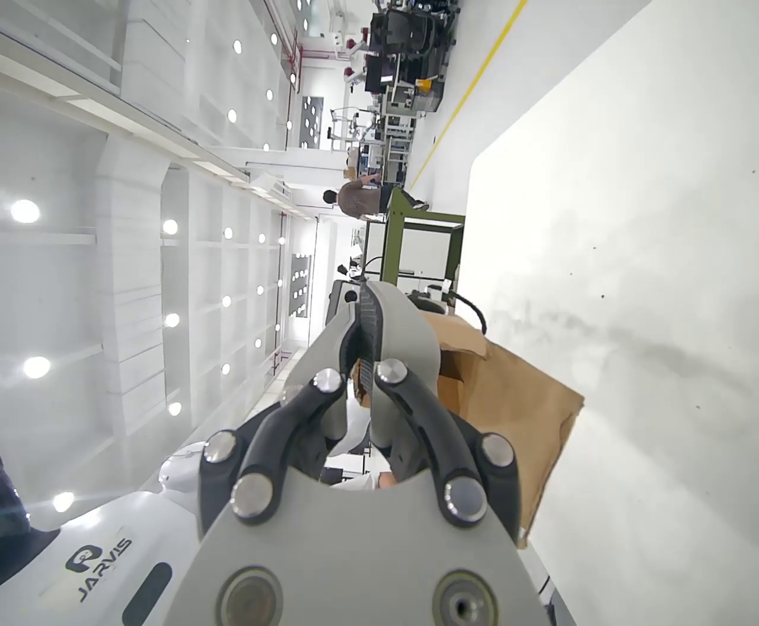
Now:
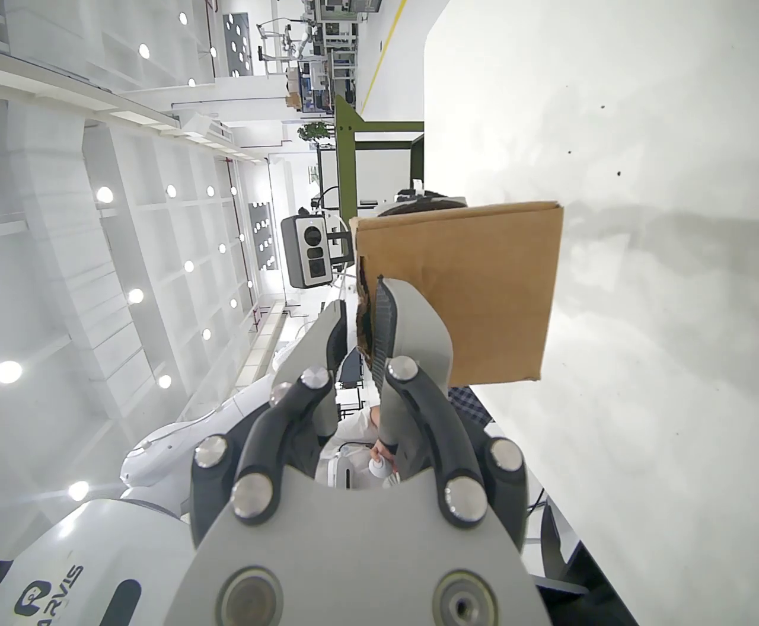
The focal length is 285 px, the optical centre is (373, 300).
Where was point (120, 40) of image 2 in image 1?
[214, 103]
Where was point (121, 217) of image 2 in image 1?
[180, 248]
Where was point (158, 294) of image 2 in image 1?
[192, 322]
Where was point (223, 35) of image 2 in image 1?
[299, 113]
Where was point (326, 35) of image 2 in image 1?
[387, 125]
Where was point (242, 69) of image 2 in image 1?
[310, 142]
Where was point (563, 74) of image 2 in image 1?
[572, 217]
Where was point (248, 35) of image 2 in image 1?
[321, 116]
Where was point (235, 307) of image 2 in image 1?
[259, 347]
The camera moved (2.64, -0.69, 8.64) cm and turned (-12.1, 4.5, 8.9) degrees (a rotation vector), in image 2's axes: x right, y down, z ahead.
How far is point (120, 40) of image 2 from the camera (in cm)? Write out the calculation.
In image 1: (214, 103)
Lens distortion: too large to triangulate
Estimated depth ≈ 350.6 cm
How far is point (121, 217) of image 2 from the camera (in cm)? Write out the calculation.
In image 1: (180, 248)
Lens distortion: too large to triangulate
Estimated depth ≈ 393.9 cm
